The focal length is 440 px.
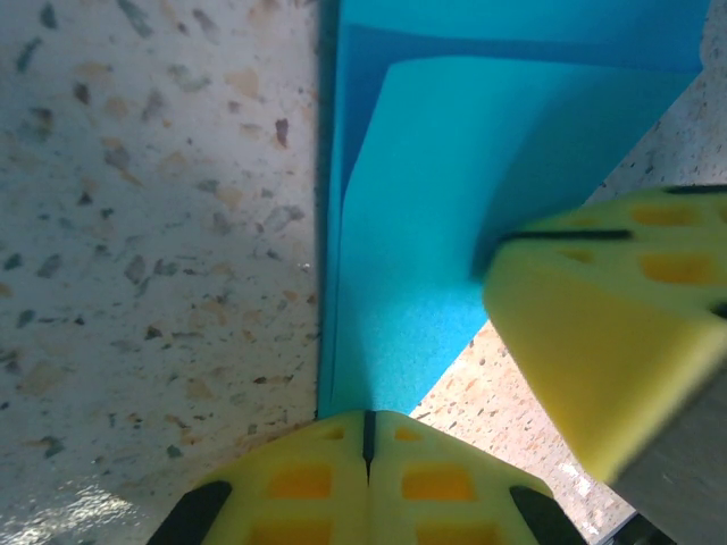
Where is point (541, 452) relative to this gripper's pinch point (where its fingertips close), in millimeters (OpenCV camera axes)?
(62, 30, 62)

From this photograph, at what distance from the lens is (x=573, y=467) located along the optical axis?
18.1cm

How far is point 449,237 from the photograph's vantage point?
3.27 inches

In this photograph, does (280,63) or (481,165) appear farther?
(481,165)

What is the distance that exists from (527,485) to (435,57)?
0.212 feet

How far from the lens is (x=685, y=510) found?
0.066 metres

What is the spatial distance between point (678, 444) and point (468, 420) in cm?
6.1

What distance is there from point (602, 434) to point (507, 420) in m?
0.065

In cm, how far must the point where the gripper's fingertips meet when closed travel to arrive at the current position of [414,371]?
1.6

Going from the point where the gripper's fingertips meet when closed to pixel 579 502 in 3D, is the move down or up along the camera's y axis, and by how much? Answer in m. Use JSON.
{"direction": "down", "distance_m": 0.075}

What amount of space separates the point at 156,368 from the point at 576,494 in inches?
8.08

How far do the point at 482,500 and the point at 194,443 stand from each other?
0.150ft

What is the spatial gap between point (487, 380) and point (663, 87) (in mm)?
82

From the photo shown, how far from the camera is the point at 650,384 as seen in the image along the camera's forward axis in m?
0.060

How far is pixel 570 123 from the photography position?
0.089 m

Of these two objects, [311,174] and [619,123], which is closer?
[311,174]

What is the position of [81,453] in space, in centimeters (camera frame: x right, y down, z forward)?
(-4.0, 2.6, 6.2)

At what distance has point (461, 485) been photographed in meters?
0.068

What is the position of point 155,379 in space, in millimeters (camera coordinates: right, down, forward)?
(-30, 16, 64)

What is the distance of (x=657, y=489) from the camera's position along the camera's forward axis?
6.7 centimetres

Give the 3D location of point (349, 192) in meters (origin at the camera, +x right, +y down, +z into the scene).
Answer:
(-0.002, -0.012, 0.068)

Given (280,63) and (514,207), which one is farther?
(514,207)

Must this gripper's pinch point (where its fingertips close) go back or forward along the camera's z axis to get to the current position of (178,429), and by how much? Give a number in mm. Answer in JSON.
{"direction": "back", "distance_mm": 23}

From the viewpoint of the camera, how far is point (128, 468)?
0.068 m

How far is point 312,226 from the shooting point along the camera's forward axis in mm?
68
